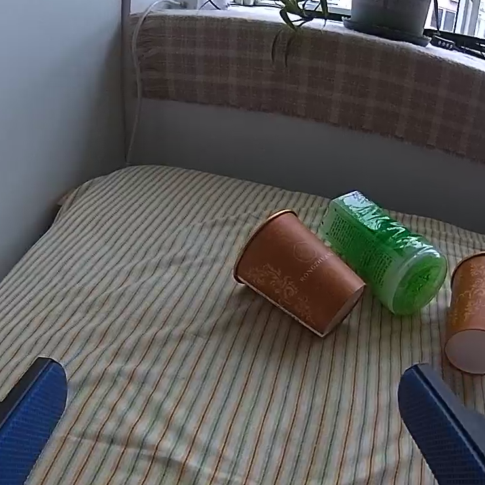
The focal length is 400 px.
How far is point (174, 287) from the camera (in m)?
0.331
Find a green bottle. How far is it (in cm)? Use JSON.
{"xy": [403, 269], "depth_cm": 28.8}
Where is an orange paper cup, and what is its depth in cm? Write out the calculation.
Pixel: (283, 260)
Opposite edges: (252, 235), (349, 311)
Span in pixels = sqrt((349 - 252)**2 + (311 - 235)**2) = 123 px
True span ~ 8.9 cm
Distance = focal length * true span / span in pixels = 400 * 8.9 / 123 = 28.9 cm
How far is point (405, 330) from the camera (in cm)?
30.6
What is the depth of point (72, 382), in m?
0.241
